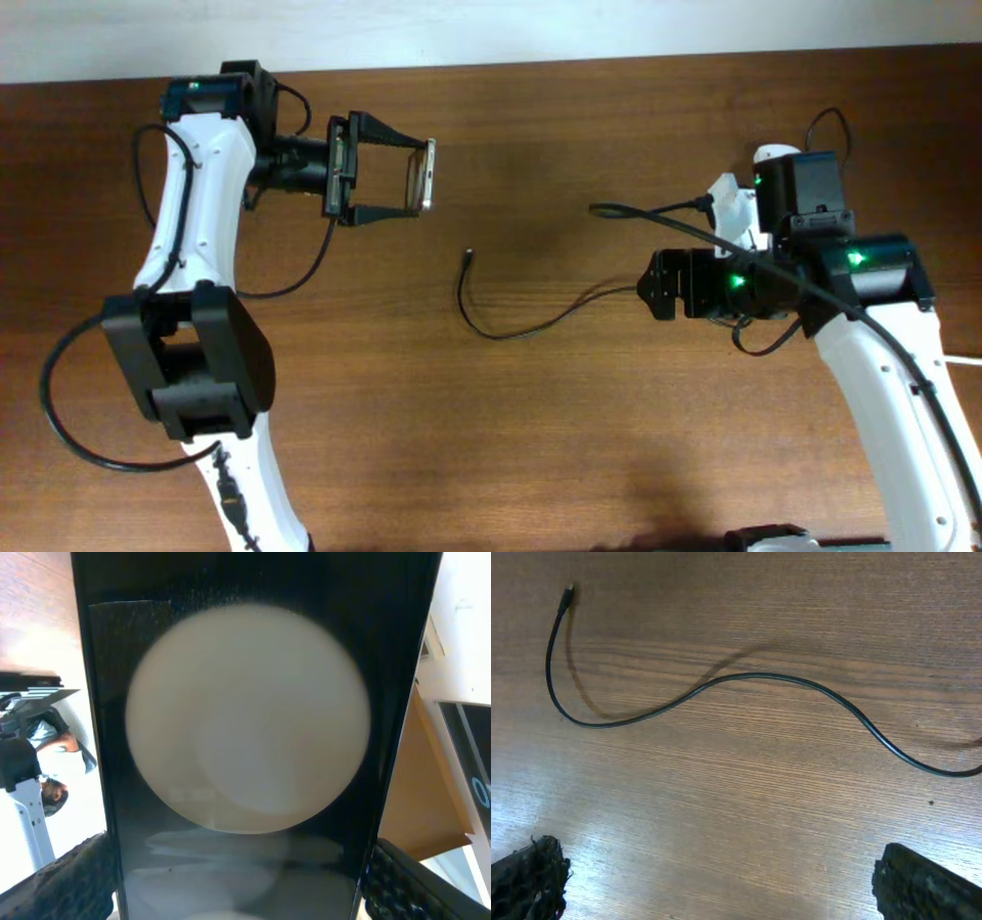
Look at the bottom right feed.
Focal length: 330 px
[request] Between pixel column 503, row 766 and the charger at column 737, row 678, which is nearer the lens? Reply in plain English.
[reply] Closer: the charger at column 737, row 678
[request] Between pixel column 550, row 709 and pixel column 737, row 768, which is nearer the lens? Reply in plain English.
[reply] Closer: pixel column 737, row 768
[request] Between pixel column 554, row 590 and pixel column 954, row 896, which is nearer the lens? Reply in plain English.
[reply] Closer: pixel column 954, row 896
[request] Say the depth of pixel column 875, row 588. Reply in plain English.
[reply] 261 millimetres.
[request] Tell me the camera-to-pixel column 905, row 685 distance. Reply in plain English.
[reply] Close to 261 millimetres.
